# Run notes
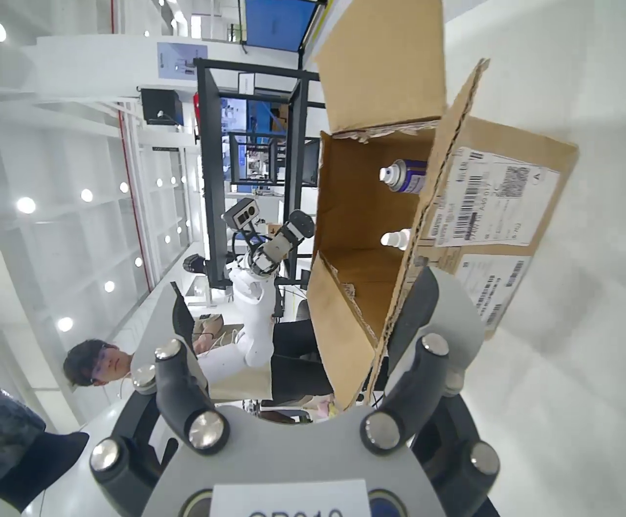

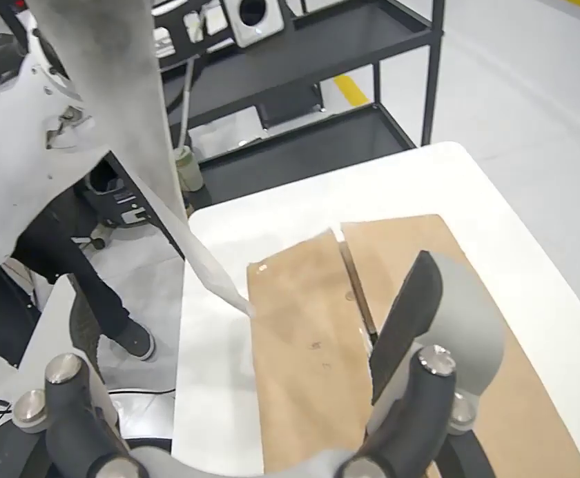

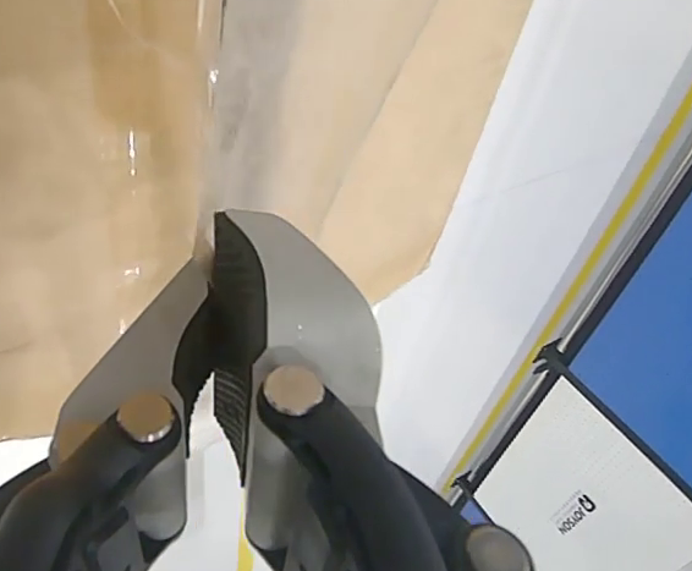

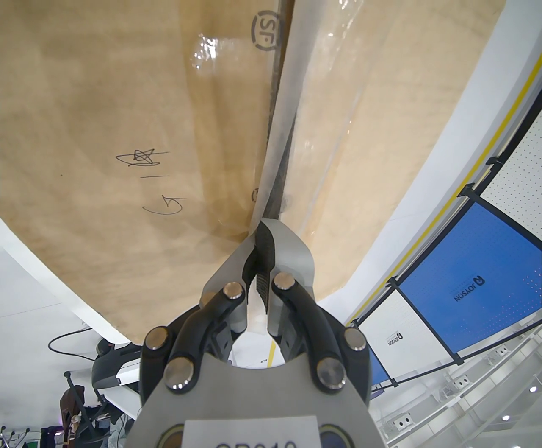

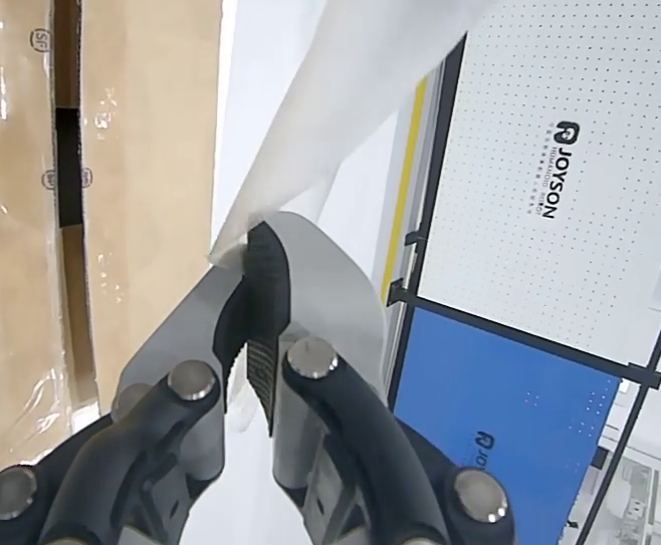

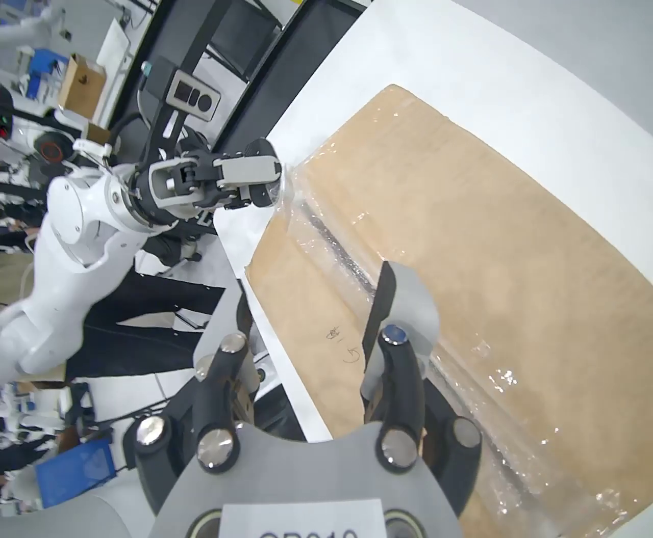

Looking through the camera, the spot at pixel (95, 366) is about 612 mm away.
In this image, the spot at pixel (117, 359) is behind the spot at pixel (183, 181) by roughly 443 mm.
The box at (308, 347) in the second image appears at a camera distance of 333 mm.
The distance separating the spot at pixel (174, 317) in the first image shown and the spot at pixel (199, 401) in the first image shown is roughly 39 mm.
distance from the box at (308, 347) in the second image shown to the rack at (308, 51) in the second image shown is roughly 745 mm
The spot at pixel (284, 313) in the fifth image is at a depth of 96 mm.
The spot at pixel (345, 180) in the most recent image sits 209 mm from the camera.
